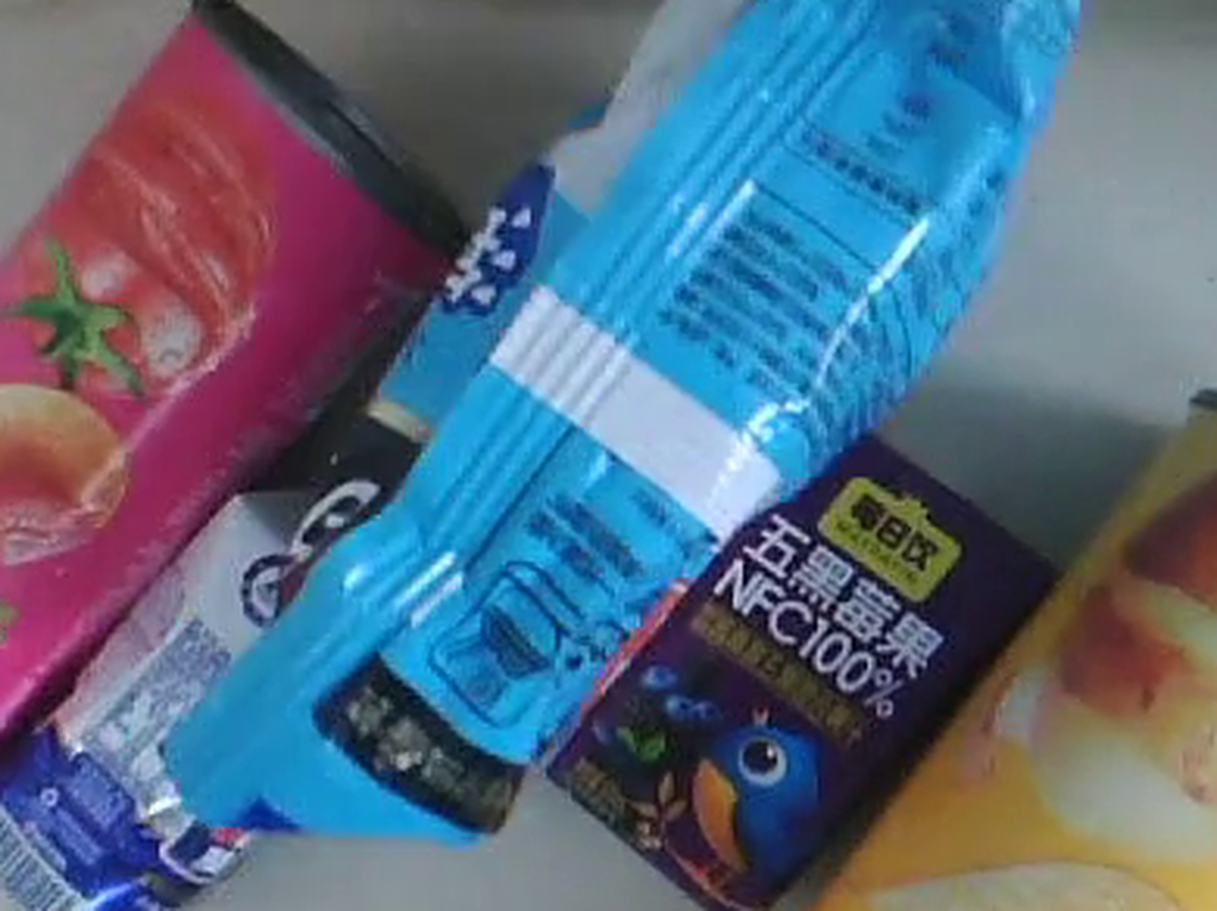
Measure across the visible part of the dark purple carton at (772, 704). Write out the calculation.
Physical size ≈ 8.7 cm
Opposite edges: (646, 855), (950, 494)
Size in pixels = sqrt((950 - 646)^2 + (855 - 494)^2) = 472 px
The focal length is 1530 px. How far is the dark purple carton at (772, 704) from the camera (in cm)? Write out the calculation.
Depth = focal length * physical size / size in pixels = 1530 * 8.7 / 472 = 28.2 cm
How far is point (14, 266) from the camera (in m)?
0.296
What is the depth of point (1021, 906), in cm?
24.2
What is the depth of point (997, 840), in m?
0.246
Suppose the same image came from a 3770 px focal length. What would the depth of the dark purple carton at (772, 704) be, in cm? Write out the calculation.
Depth = focal length * physical size / size in pixels = 3770 * 8.7 / 472 = 69.5 cm
